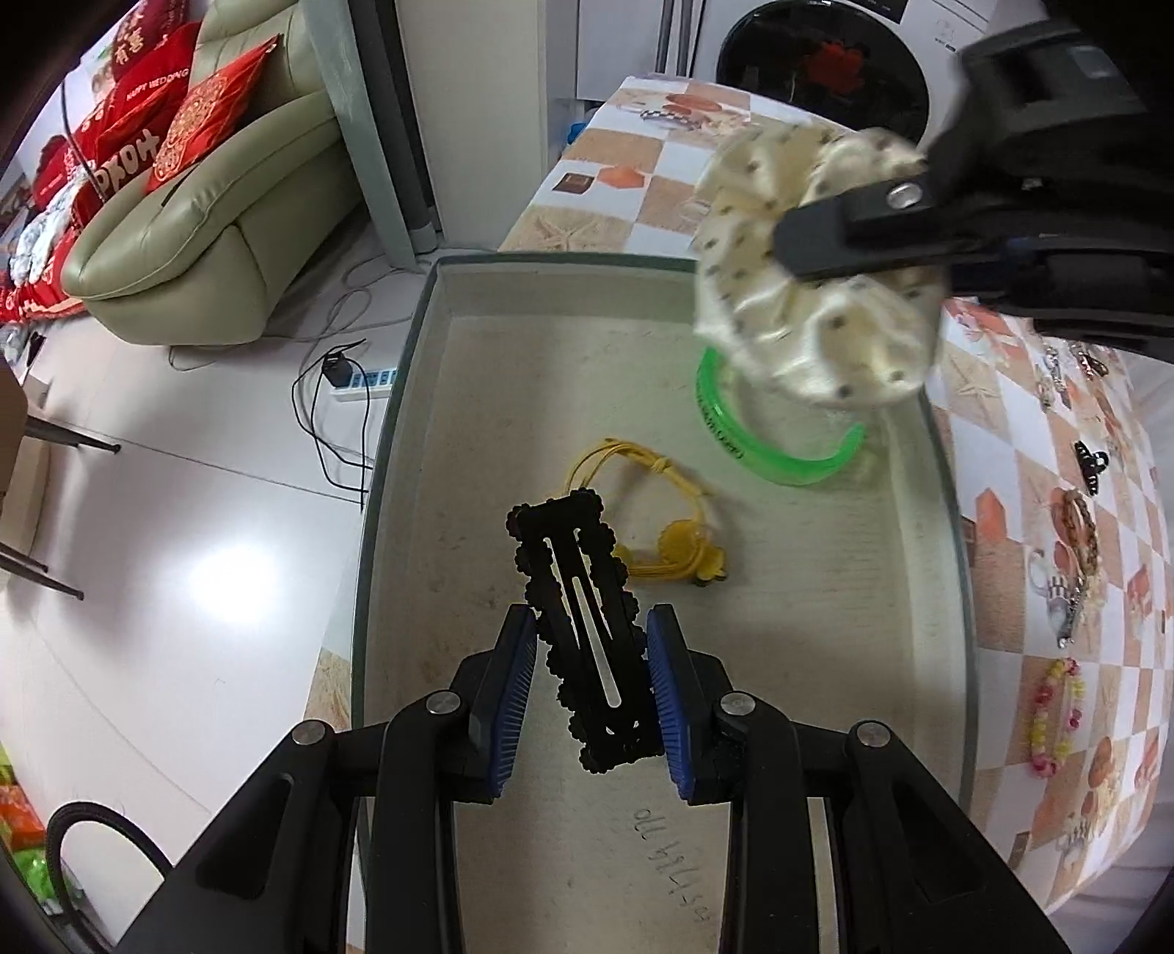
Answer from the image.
Determine the physical width of the black scalloped hair clip. (Unit: millimeters) A rough figure will do. Number only. 26
From this vantage point, how far off is the black scalloped hair clip? (Unit: millimeters) A rough figure will do. Number only. 120
